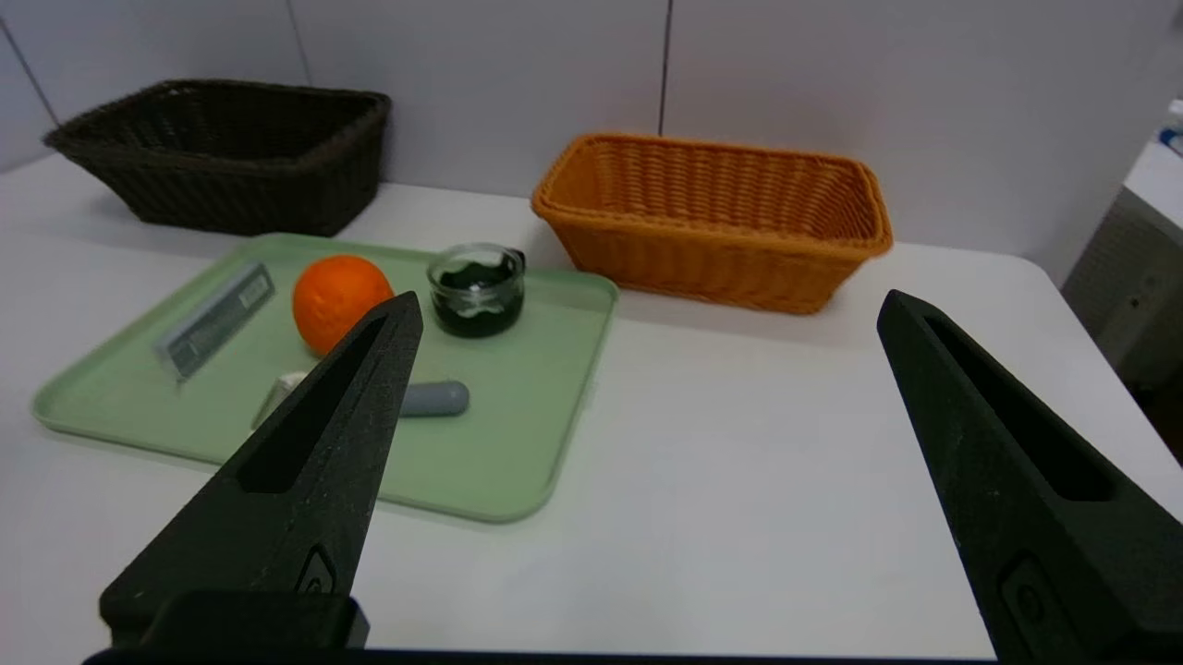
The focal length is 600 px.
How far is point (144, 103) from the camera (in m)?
0.661
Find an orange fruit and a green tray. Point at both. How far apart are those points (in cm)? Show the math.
Orange fruit: at (343, 284), depth ≈ 42.8 cm
Green tray: at (474, 463), depth ≈ 39.0 cm
Difference across the image ≈ 15.7 cm
Depth difference = 42.8 - 39.0 = 3.8 cm
Total distance = sqrt(difference across the image^2 + depth difference^2) = sqrt(15.7^2 + 3.8^2) = 16.2 cm
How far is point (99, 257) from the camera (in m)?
0.590
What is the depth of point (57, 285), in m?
0.551
